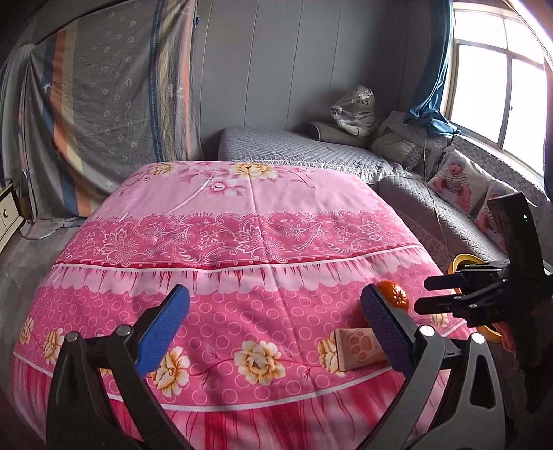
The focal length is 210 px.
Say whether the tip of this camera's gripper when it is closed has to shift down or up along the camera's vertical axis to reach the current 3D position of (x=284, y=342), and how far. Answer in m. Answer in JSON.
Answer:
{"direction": "down", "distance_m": 0.089}

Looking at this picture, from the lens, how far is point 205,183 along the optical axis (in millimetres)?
480

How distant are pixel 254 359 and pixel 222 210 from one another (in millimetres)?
279

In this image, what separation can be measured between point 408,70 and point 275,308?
9.353 feet

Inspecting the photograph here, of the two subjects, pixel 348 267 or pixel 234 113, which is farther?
pixel 234 113

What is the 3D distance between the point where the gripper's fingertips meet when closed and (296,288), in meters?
0.147

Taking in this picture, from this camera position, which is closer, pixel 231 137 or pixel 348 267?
pixel 348 267

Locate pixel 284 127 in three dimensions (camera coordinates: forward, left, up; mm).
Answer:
(1889, -82, 935)

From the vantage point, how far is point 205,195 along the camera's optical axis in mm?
433

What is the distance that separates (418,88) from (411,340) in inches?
87.36

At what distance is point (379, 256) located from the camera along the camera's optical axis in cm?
32.9

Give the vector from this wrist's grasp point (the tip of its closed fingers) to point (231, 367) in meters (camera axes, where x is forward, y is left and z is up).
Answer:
(0.038, 0.043, -0.103)

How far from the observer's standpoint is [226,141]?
50.65 inches

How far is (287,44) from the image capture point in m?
1.391

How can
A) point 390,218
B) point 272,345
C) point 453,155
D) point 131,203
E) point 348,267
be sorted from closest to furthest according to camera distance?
point 272,345, point 348,267, point 131,203, point 390,218, point 453,155

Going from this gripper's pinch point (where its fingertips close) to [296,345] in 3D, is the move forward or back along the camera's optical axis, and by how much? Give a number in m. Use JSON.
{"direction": "forward", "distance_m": 0.068}

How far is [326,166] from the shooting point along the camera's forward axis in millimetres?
1123

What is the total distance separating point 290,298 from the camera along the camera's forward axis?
250mm

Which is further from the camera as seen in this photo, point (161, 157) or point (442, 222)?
point (161, 157)

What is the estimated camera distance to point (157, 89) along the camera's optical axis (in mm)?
966

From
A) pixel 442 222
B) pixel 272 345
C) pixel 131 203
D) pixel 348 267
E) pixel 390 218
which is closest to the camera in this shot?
pixel 272 345

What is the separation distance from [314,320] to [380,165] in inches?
55.43

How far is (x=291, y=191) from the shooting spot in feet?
1.615

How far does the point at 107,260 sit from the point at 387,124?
7.582 feet

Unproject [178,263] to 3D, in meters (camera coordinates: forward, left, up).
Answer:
(0.274, 0.137, -0.054)

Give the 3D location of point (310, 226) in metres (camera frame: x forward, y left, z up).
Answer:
(0.387, -0.063, -0.003)

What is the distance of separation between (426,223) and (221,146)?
50.19 inches
